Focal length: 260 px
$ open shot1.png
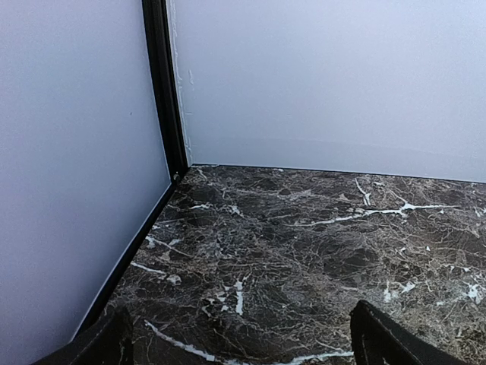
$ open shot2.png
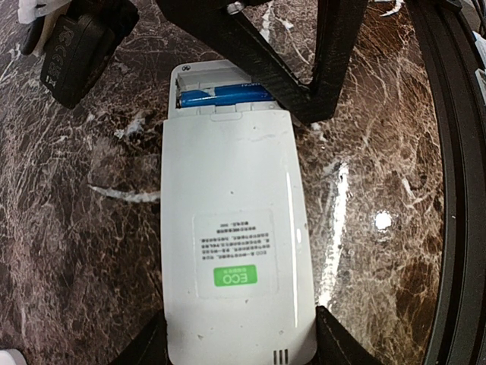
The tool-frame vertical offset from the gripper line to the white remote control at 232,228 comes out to four centimetres up.
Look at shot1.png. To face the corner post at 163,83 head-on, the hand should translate thirteen centimetres left and eight centimetres up.
